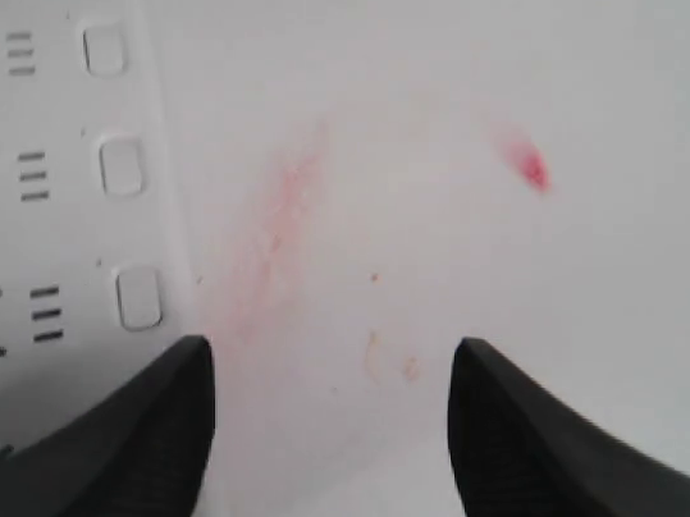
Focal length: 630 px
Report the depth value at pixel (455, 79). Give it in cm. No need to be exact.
27cm
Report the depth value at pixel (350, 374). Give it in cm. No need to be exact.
22cm
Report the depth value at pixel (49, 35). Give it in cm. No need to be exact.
20cm
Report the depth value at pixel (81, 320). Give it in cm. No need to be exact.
18cm
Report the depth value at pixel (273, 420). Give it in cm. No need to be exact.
21cm
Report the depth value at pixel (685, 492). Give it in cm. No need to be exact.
7cm
